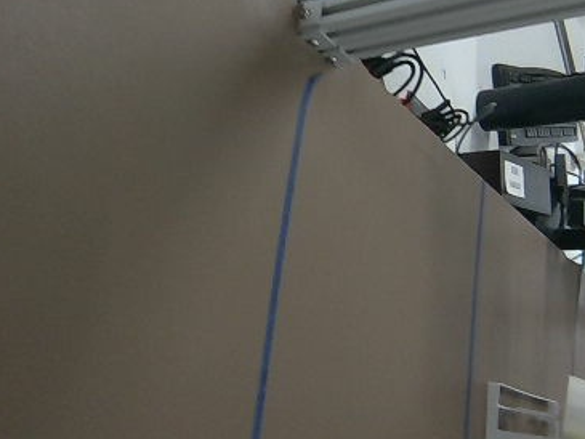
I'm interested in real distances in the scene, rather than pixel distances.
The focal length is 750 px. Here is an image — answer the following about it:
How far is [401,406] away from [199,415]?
303 millimetres

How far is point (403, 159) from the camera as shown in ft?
2.658

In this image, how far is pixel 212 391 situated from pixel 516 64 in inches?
42.85

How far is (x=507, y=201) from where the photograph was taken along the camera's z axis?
45.49 inches

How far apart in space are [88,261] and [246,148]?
17.8 cm

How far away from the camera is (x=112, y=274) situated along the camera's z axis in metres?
0.474

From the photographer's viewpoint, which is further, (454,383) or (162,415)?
(454,383)

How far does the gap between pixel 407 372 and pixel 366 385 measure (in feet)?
0.280

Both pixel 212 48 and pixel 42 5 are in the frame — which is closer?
pixel 42 5

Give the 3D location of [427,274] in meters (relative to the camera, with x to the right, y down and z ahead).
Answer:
(0.148, 0.060, 0.842)

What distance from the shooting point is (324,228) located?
67.7cm

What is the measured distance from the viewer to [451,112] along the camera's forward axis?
3.326 feet

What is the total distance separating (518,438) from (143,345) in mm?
588

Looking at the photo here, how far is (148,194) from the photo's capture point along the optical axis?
501 mm

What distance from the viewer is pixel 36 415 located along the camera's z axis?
0.425m

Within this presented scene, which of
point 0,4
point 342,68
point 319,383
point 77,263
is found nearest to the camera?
point 0,4

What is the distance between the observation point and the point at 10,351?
16.22 inches

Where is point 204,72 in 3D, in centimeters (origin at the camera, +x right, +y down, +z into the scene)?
(-6.6, -11.0, 55.1)

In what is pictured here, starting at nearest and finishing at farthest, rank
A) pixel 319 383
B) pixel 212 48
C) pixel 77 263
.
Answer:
pixel 77 263, pixel 212 48, pixel 319 383

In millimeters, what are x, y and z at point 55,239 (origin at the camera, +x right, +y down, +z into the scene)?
(-141, 12, 438)

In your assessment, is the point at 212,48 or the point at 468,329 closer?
the point at 212,48

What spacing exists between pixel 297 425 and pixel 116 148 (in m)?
0.288

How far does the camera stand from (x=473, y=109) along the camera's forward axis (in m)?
1.248
